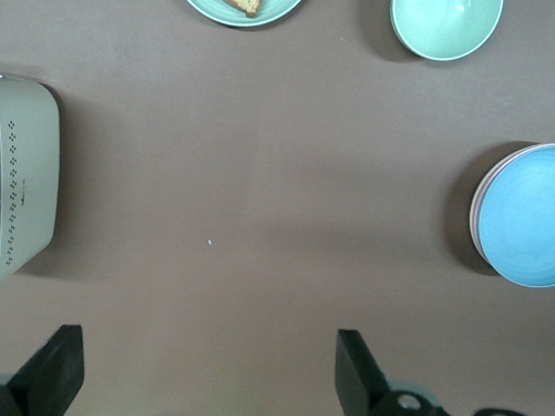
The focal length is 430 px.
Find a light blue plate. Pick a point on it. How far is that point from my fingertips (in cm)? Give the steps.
Where the fingertips would meet: at (210, 352), depth: about 16.4 cm
Light blue plate: at (533, 212), depth: about 60.9 cm
Ahead = object depth - fingertip depth = 60.9 - 16.4 = 44.5 cm
Right of the fingertips: about 43.4 cm
Down from the fingertips: about -3.0 cm
Distance = sqrt(ahead^2 + right^2 + down^2) = sqrt(44.5^2 + 43.4^2 + (-3.0)^2) = 62.2 cm
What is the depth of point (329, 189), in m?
0.620
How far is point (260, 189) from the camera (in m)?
0.620
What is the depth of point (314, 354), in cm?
67.7
